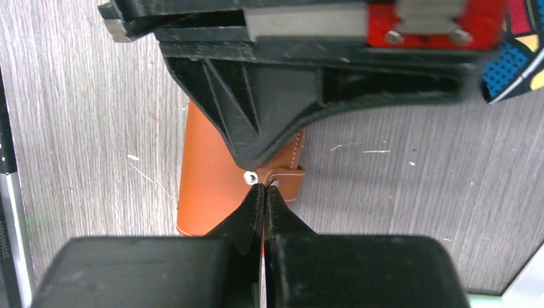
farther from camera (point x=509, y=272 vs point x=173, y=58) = Point x=509, y=272
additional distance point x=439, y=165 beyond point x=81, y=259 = 15 centimetres
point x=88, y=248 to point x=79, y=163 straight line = 21 centimetres
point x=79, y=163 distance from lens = 21 centimetres
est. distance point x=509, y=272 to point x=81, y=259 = 26 centimetres
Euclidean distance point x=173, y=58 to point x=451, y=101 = 9 centimetres
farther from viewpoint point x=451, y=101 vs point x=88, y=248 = Point x=451, y=101
